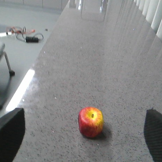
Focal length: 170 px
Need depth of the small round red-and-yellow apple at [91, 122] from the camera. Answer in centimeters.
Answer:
43.3 cm
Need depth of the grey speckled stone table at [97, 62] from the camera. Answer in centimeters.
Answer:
78.7 cm
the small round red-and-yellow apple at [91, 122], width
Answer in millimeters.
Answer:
64 mm
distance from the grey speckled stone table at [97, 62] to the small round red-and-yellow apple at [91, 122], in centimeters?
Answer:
40.0 cm
